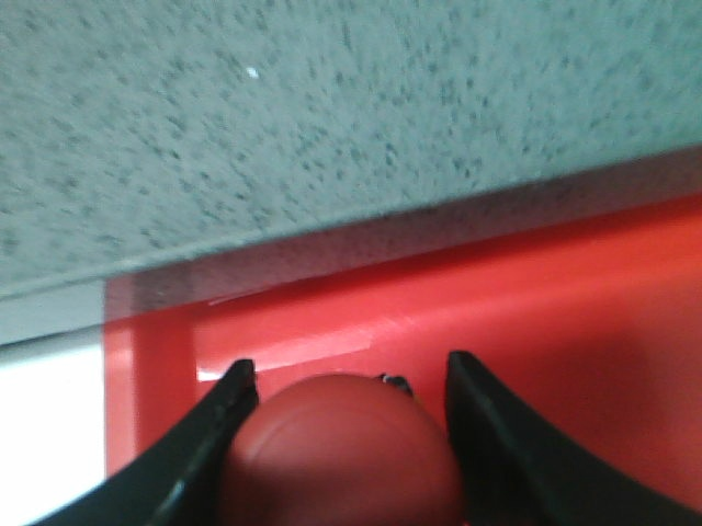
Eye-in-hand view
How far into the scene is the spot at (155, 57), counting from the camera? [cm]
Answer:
About 14.9 cm.
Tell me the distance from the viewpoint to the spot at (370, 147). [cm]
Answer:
About 13.2 cm.
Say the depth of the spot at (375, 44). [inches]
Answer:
About 5.5 in.
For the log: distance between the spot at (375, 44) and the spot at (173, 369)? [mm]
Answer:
About 146 mm.
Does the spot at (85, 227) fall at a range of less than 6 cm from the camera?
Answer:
No.
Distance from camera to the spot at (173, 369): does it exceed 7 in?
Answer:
Yes.
